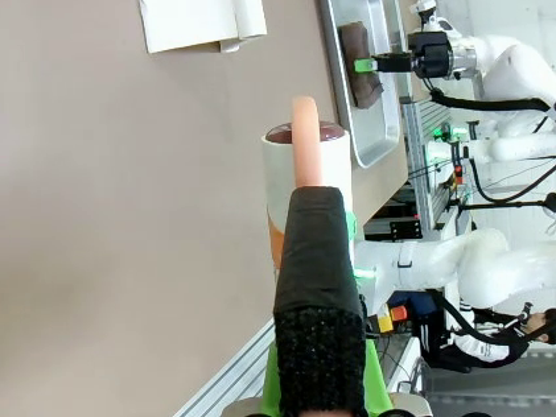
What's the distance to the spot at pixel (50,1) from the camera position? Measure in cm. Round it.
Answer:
32 centimeters
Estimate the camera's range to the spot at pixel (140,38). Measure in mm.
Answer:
414 millimeters
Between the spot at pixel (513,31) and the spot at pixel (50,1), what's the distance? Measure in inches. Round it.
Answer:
140 inches
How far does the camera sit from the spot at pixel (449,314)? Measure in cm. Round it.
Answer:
235 centimeters
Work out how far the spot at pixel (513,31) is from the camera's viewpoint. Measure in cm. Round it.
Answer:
308 centimeters
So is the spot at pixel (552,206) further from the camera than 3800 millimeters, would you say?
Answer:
Nope
